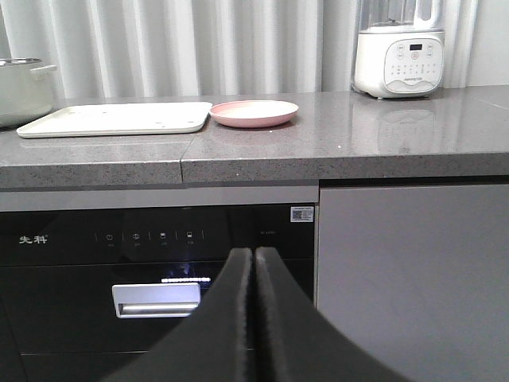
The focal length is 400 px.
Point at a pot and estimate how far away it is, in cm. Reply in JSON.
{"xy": [25, 87], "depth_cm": 85.6}
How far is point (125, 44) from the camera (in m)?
1.212
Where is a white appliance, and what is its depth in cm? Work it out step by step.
Pixel: (400, 43)
Opposite edges: (357, 49), (443, 49)
Size in the image = 443 - 357 = 86 px
Real size ~ 21.2 cm
Depth = focal length * real size / size in the image = 400 * 21.2 / 86 = 98.6 cm
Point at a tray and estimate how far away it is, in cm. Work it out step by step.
Pixel: (160, 117)
Opposite edges: (31, 122), (206, 116)
Size in the image = sqrt((206 - 31)**2 + (122 - 116)**2) = 175 px
Real size ~ 37.2 cm
Depth = focal length * real size / size in the image = 400 * 37.2 / 175 = 85.0 cm
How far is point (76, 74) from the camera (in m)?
1.233
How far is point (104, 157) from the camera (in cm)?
66.1
